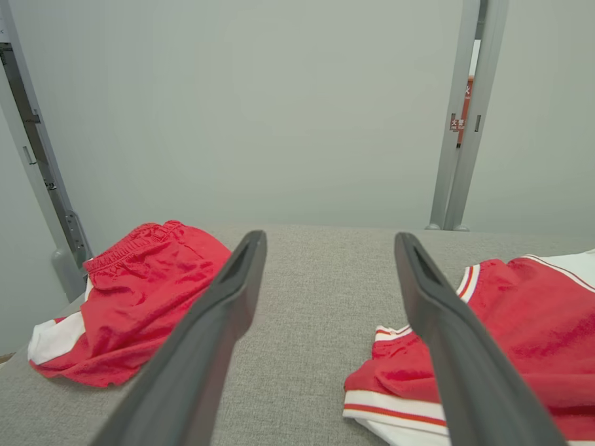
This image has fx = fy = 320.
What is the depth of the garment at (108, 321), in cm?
32.0
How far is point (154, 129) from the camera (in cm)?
73.5
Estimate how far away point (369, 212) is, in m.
0.772
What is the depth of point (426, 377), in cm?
21.8
